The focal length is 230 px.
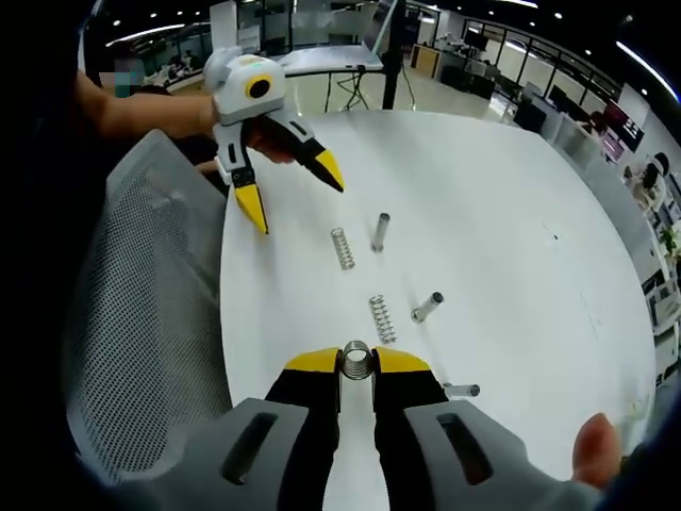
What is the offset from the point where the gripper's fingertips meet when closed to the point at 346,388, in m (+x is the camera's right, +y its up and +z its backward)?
(-0.007, -0.069, -0.066)

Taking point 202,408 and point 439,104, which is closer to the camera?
point 202,408

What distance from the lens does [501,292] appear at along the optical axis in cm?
25.3

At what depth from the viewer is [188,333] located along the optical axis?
20.1cm

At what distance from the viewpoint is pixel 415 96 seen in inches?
110.57

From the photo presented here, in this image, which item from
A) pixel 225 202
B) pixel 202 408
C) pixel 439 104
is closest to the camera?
pixel 202 408

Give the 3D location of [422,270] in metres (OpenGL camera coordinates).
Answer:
(0.090, -0.022, -0.266)

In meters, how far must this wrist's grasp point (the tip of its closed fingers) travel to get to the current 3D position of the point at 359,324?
0.104

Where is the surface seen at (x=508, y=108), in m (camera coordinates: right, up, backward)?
(3.449, 3.148, -3.227)

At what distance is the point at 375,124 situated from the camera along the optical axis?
47.6cm

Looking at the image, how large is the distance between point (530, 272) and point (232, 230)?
1.495 ft

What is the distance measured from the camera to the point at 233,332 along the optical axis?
0.706 feet

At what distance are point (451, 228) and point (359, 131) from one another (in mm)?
302

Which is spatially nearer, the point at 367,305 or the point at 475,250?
the point at 367,305

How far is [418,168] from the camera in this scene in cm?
38.3

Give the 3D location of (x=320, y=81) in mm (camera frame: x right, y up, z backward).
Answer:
(-446, 2689, -2785)

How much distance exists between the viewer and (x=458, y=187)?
36.1cm

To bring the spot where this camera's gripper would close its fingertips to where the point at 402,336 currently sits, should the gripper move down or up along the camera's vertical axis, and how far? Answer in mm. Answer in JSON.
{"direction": "down", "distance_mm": 27}

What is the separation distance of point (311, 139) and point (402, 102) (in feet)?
10.188

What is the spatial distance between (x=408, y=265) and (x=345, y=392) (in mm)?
163

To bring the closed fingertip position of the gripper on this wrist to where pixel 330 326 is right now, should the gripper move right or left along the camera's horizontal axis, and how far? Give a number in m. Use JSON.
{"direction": "left", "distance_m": 0.024}

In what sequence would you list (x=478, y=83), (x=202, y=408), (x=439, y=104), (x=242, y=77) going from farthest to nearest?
(x=478, y=83) → (x=439, y=104) → (x=202, y=408) → (x=242, y=77)

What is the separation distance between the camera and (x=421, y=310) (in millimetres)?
210

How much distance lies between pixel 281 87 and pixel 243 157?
0.267ft

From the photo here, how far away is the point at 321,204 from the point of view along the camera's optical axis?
0.319 m

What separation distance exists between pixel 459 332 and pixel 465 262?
0.099 metres
